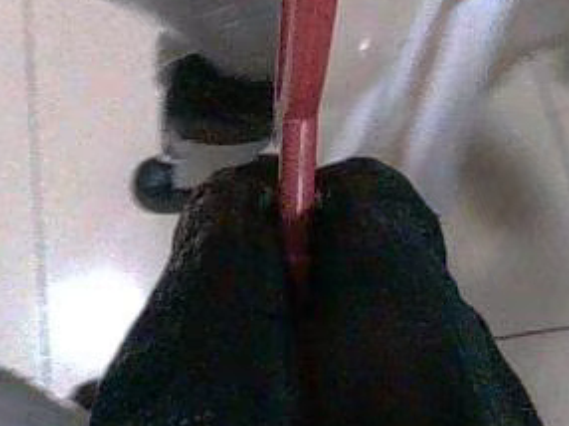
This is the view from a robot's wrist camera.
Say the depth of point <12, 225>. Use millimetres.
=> roughly 849 mm
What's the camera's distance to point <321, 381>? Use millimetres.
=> roughly 69 mm
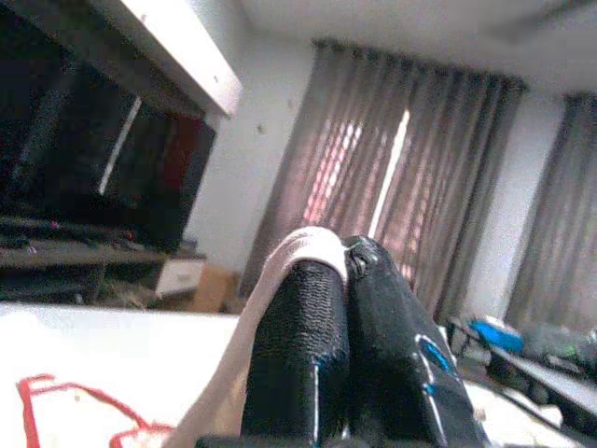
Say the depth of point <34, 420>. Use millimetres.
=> roughly 340 mm
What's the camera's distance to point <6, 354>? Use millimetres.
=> roughly 416 mm
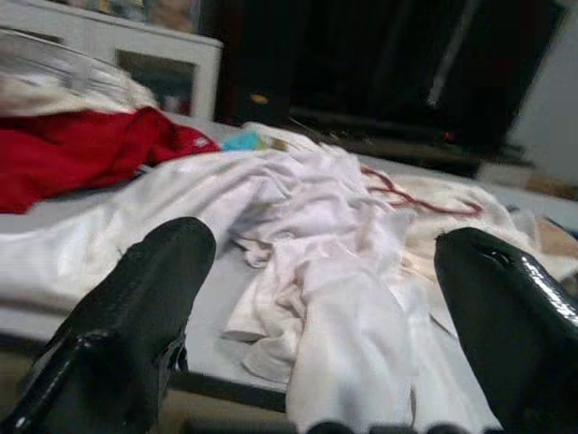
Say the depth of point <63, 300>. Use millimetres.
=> roughly 220 mm
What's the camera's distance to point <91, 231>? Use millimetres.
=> roughly 272 mm
